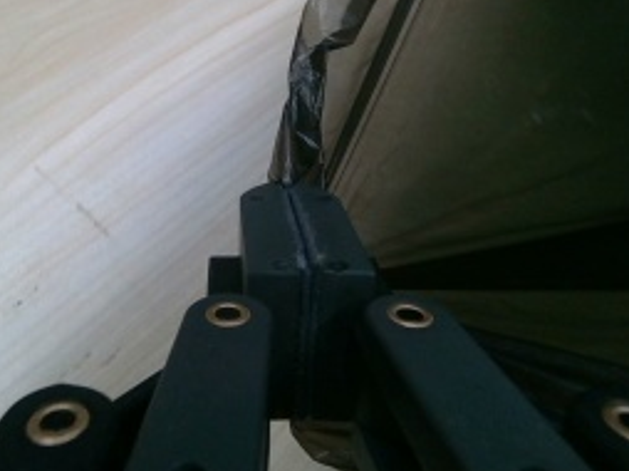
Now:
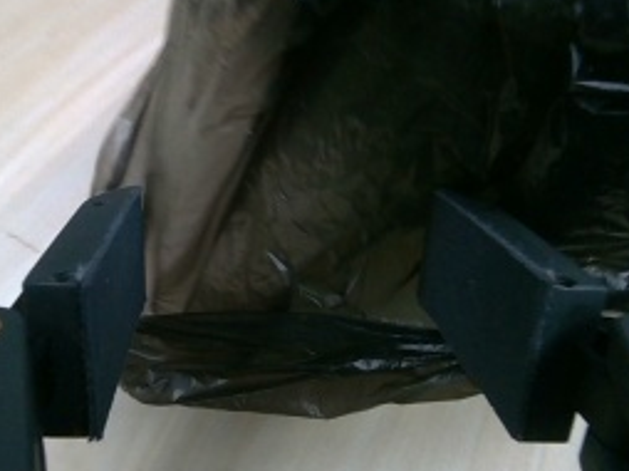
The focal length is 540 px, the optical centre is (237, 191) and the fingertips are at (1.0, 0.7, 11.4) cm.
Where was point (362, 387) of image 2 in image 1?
out of view
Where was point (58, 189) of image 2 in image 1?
[142, 162]
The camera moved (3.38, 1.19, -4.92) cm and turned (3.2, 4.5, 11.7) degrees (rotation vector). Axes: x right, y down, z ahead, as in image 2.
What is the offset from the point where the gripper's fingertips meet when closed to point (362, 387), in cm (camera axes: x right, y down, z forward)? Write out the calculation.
Same point in image 1: out of view, so can't triangulate
Estimated depth ~ 15.0 cm
Right of the camera = (x - centre x) * depth / focal length = (362 - 237) * 15.0 / 540 = 3.5 cm
Down from the camera = (y - centre y) * depth / focal length = (387 - 191) * 15.0 / 540 = 5.4 cm
Offset = (right, down, depth) - fingertips = (3.5, 5.4, 15.0) - (1.0, 0.7, 11.4) = (2.5, 4.7, 3.6) cm
Would closing now pinch that exact spot? no
